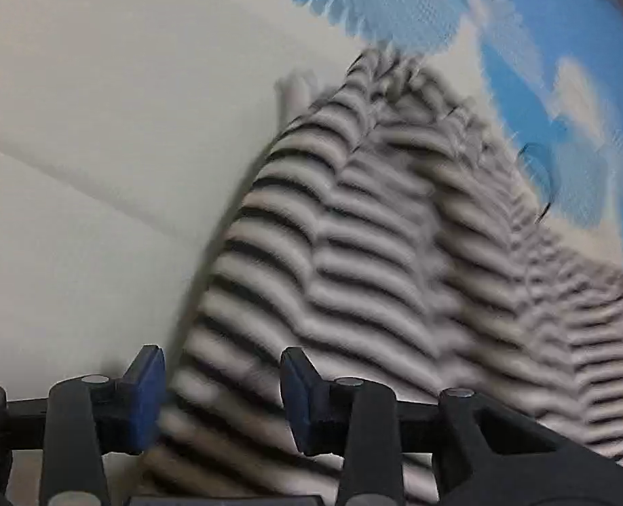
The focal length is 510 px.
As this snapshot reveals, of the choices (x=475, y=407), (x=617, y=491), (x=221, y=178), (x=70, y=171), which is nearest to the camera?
(x=617, y=491)

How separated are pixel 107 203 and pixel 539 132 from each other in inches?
17.52

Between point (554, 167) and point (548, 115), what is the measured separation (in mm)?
68

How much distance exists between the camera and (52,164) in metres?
0.199

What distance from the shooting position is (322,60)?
1.028ft

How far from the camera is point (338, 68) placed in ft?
1.052

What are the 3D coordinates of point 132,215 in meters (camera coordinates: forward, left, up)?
(0.218, 0.081, 0.017)

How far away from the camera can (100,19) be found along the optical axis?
0.226 m

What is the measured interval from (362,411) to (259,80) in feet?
0.755

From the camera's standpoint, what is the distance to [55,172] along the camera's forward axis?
0.655 ft

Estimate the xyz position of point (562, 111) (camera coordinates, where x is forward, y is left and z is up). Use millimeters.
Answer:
(545, -313, 166)

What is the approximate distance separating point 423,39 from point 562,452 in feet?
1.269

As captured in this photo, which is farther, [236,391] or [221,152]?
[221,152]

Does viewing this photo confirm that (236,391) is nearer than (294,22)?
Yes

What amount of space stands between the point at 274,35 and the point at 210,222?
0.442 ft

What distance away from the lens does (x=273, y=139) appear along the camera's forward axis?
27.5cm

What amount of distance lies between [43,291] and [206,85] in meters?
0.139

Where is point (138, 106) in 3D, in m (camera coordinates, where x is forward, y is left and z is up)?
(0.231, 0.084, 0.073)

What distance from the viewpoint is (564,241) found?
46.3 cm

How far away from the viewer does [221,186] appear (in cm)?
25.0

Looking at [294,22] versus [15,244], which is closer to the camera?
[15,244]

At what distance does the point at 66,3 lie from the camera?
0.708 feet

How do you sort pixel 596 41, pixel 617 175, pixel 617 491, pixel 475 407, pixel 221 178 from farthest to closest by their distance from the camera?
1. pixel 596 41
2. pixel 617 175
3. pixel 221 178
4. pixel 475 407
5. pixel 617 491
